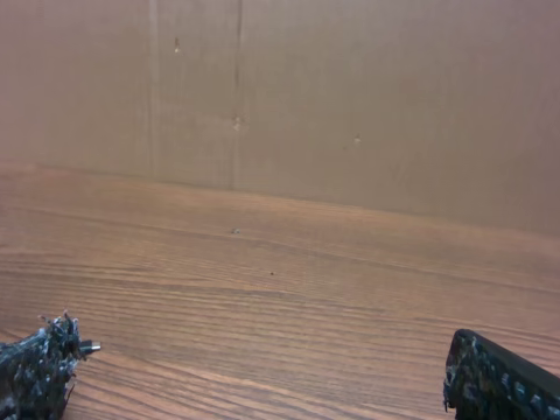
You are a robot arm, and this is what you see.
Operator: Given 0.5 m, is the surface at (x=197, y=307) nearer the camera than that?
Robot: Yes.
Operator: Given 1 m, is the plain brown wall at (x=385, y=105) nearer the camera than that?
Robot: Yes.
Operator: Given 0.9 m, is the surface at (x=282, y=68) nearer the camera than that?
Robot: Yes.
Operator: Given 0.36 m, is the surface at (x=467, y=224) nearer the camera than that?
Robot: No.
Operator: Given 0.3 m, is the surface at (x=350, y=23) nearer the camera than that?
Robot: No.
Operator: Given 1 m, is the surface at (x=35, y=188) nearer the camera than that?
Robot: Yes.
Operator: From the camera, how far is the surface at (x=123, y=235) in m?
Robot: 0.491
Operator: how far the surface at (x=35, y=188) from the plain brown wall at (x=385, y=105)
(Unit: m)
Robot: 0.569
